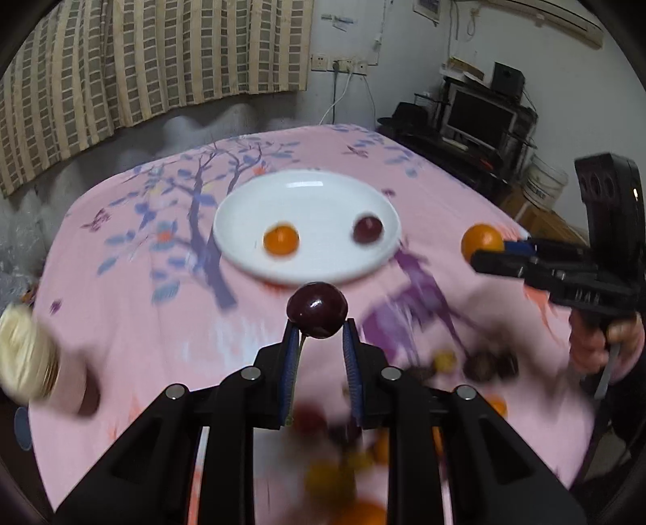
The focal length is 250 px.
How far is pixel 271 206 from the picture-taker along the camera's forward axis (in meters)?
0.377

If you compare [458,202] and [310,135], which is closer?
[458,202]

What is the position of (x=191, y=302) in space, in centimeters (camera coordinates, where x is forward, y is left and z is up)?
(25.2, 14.4, -4.2)

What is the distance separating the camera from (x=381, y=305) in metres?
0.268

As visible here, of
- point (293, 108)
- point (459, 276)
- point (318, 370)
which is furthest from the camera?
point (293, 108)

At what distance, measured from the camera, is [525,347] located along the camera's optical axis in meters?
0.227

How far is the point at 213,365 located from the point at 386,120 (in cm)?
139.6

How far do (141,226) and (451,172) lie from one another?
1184 millimetres

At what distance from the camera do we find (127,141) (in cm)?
66.1

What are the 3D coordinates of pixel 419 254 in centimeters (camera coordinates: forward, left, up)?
(33.2, -14.1, 1.6)

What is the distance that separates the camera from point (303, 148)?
562 mm

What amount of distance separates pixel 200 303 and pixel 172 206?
220 mm

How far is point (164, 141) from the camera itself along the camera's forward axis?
767 millimetres

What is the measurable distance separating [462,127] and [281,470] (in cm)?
171.4

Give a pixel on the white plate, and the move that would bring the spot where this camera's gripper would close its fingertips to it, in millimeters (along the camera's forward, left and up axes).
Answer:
(306, 189), offset (280, 22, 165)

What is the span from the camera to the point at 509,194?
1.004 m

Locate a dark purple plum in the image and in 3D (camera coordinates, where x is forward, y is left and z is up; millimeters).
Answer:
(317, 309), at (107, 1, -19)

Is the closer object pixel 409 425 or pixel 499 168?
pixel 409 425

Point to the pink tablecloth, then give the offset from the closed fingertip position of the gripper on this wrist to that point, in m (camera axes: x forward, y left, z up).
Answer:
[129,330], offset (0.080, 0.212, -0.038)

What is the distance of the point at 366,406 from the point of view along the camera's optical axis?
63 millimetres
